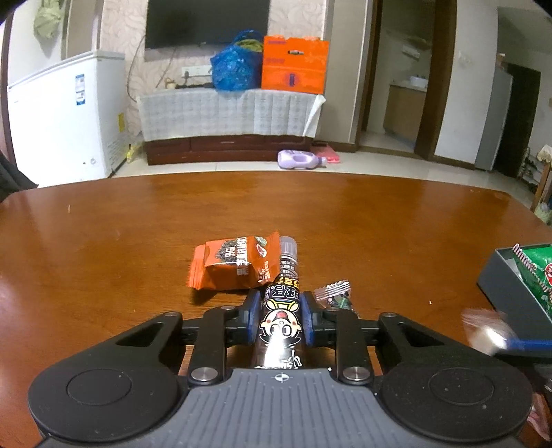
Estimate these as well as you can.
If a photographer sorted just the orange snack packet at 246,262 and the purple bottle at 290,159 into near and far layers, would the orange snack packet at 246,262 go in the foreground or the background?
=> The foreground.
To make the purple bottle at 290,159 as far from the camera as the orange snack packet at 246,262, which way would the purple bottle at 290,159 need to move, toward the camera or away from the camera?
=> Toward the camera.
